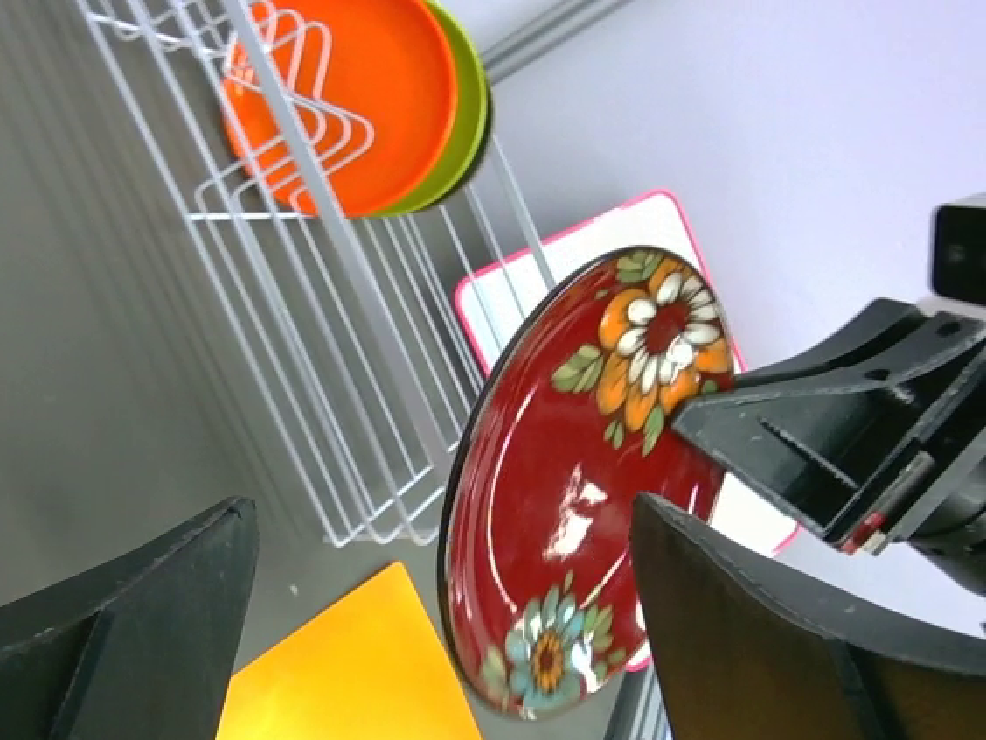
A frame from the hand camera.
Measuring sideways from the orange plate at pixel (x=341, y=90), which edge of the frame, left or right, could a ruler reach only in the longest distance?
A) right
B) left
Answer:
A) right
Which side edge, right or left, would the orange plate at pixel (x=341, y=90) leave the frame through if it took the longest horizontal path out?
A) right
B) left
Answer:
A) right
